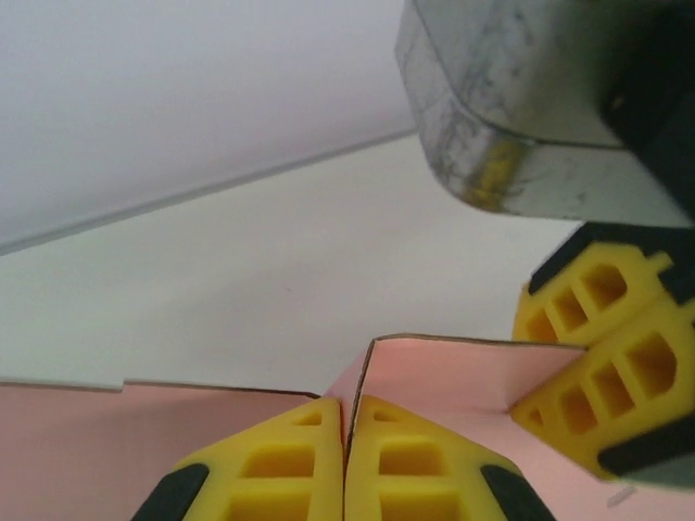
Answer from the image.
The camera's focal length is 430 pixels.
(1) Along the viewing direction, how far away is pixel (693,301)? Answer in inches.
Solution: I'd say 3 in.
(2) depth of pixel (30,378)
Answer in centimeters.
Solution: Maybe 36 cm.
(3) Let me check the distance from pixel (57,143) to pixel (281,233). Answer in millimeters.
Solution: I get 247 mm.
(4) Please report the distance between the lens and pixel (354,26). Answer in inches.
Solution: Approximately 19 in.
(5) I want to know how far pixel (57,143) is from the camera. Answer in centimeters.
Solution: It's 43 cm away.
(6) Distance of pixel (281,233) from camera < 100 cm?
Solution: yes
